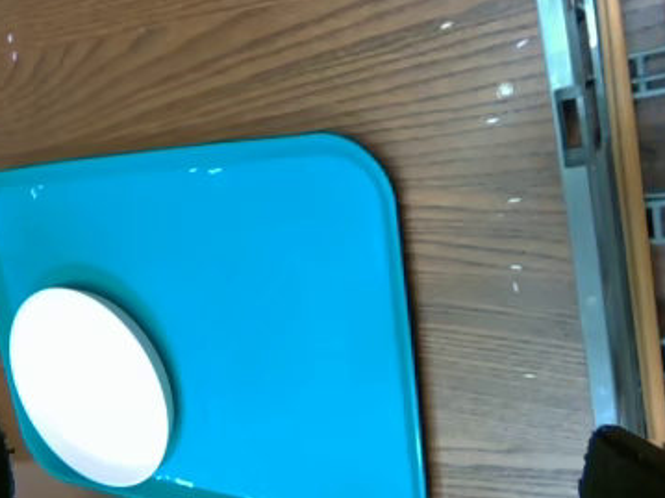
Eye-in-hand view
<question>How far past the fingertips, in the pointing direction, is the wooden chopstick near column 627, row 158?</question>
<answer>19.5 cm</answer>
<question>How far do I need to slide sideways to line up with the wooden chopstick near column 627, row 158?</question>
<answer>15.2 cm right</answer>
